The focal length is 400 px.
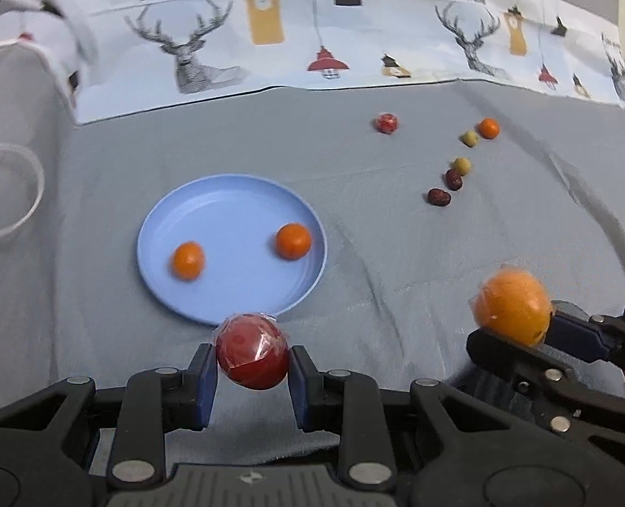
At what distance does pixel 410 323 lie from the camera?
400 millimetres

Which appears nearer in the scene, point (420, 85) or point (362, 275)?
point (362, 275)

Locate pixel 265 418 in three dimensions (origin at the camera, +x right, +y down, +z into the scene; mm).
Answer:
(-38, 145, 330)

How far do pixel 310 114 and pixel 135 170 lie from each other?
0.27 metres

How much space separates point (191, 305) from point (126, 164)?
241mm

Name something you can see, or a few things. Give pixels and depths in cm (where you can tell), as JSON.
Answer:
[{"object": "wrapped red fruit", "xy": [387, 124], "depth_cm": 57.9}, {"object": "white cable", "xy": [41, 188]}, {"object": "blue plate", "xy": [158, 242], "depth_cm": 40.4}, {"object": "plastic-wrapped red fruit", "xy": [251, 349], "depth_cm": 14.0}, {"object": "grey cloth", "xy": [375, 221], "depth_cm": 47.7}]

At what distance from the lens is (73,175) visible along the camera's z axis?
45.5cm

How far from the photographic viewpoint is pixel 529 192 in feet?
1.83

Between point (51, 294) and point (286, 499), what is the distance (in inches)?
14.96

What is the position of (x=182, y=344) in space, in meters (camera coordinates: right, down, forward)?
(-0.119, 0.085, 0.354)

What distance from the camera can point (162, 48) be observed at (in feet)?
1.94

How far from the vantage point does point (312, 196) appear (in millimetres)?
488

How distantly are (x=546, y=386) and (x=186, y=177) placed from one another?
45.9 cm

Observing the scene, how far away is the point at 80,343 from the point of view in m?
0.33

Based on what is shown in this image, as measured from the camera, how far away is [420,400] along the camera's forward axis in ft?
0.29

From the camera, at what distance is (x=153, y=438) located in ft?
0.22

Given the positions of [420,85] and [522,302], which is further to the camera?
[420,85]

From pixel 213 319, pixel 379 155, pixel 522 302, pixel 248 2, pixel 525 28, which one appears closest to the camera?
pixel 522 302
